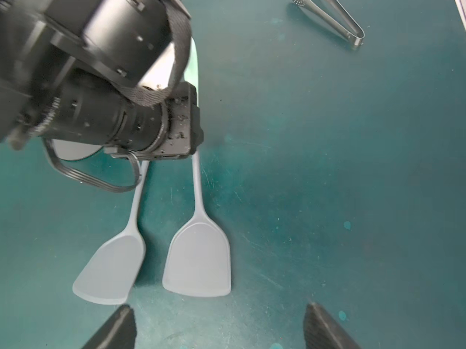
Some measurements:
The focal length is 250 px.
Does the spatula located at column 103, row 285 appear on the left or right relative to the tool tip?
left
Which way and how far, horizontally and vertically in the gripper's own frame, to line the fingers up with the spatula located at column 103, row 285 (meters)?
left: 0.152, then down: 0.179
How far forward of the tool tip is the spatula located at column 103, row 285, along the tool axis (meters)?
0.171
